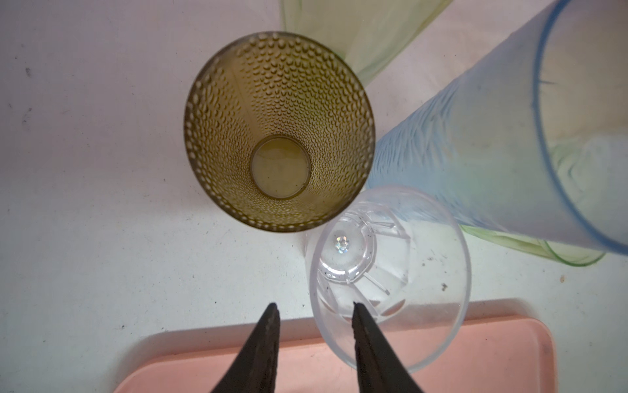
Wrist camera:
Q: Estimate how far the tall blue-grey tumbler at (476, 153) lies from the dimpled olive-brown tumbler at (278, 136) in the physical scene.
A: 0.134 m.
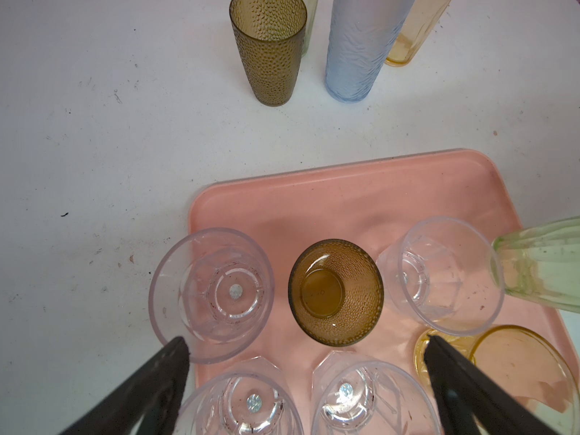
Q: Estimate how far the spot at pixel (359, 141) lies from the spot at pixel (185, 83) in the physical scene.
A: 0.244 m.
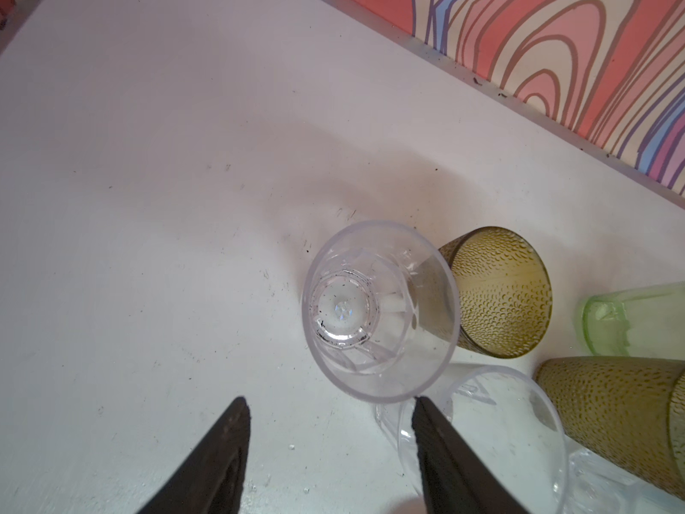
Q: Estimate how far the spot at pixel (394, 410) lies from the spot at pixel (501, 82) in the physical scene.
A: 0.342 m.
